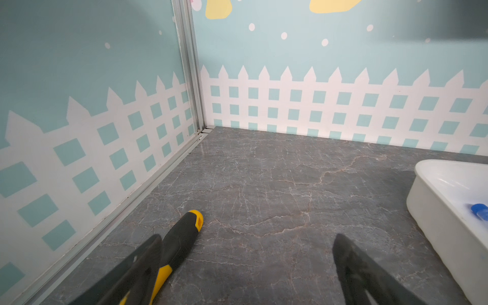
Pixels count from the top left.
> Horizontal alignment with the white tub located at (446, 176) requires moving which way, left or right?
Right.
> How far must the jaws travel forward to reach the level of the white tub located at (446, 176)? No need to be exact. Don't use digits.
Five inches.
